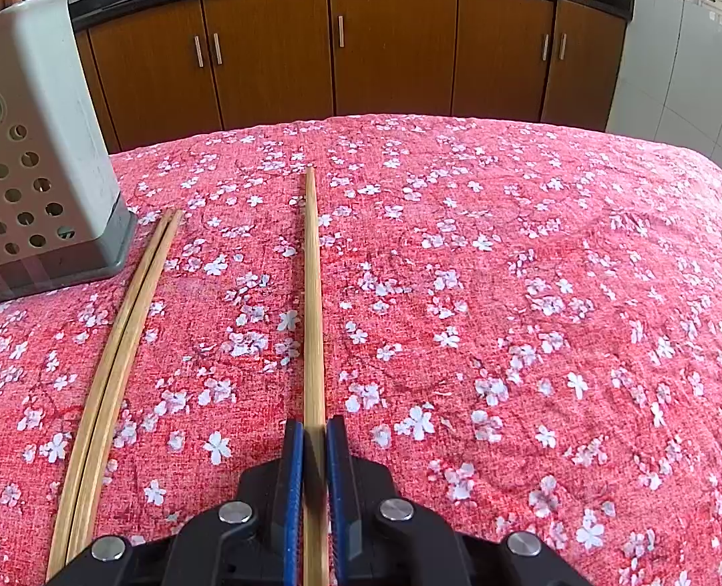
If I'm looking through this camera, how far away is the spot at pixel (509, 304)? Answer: The camera is 17.1 cm from the spot at pixel (509, 304).
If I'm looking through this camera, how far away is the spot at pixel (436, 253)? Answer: The camera is 19.2 cm from the spot at pixel (436, 253).
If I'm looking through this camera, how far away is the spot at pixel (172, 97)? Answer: The camera is 112.7 cm from the spot at pixel (172, 97).
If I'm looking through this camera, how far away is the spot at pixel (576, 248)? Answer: The camera is 20.4 cm from the spot at pixel (576, 248).
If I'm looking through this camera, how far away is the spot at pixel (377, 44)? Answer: The camera is 114.8 cm from the spot at pixel (377, 44).
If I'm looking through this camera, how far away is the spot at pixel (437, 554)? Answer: The camera is 6.3 cm from the spot at pixel (437, 554).
